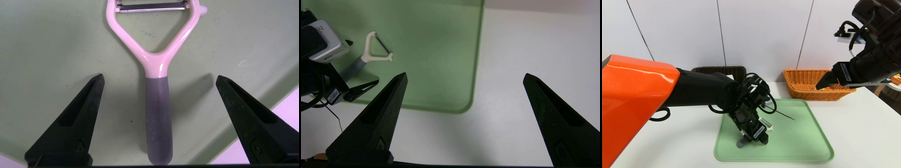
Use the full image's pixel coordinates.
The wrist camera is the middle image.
In this image, the depth of the peeler at 371,55 is roughly 0.323 meters.
The photo places the point at 326,124 at a depth of 0.361 meters.
The range from the camera to the point at 394,153 is 0.367 meters.
The point at 479,158 is at a depth of 0.359 meters.
Along the camera's viewing axis, the point at 409,18 is 0.314 meters out.
Measured from the camera, the point at 447,58 is 0.324 meters away.
The z-distance from the camera to the point at 426,131 is 0.354 meters.
